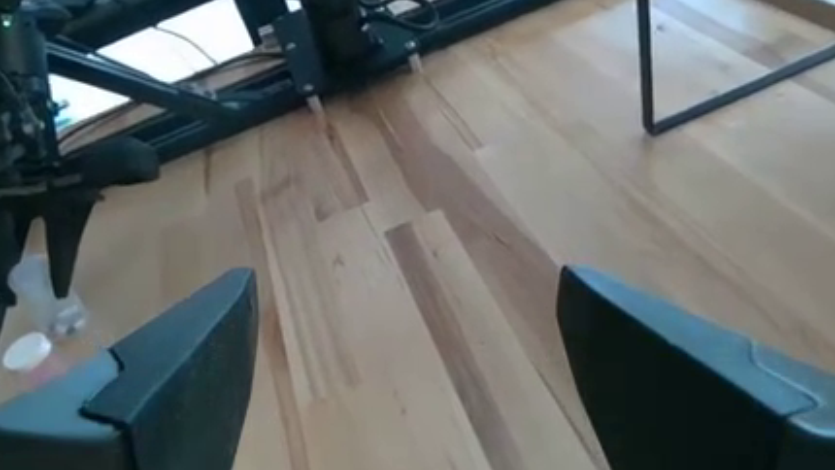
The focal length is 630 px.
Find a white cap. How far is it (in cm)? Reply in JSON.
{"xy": [28, 350], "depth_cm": 38.0}
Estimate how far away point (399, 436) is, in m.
0.333
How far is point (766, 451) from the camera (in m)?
0.060
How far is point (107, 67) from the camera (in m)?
0.573
